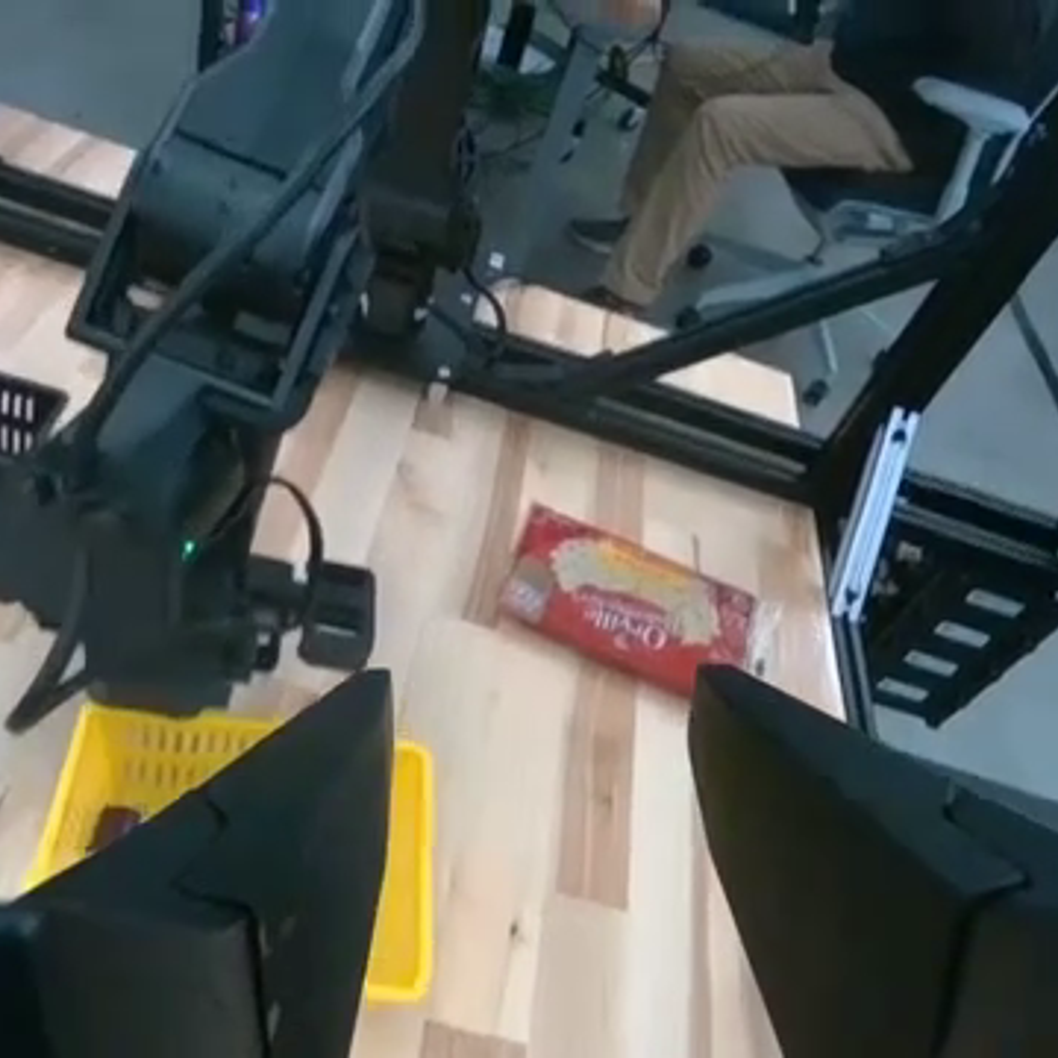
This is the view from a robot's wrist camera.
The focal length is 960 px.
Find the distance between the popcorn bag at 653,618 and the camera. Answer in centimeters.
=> 59.8 centimeters.
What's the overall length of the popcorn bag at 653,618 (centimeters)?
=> 18.0 centimeters.
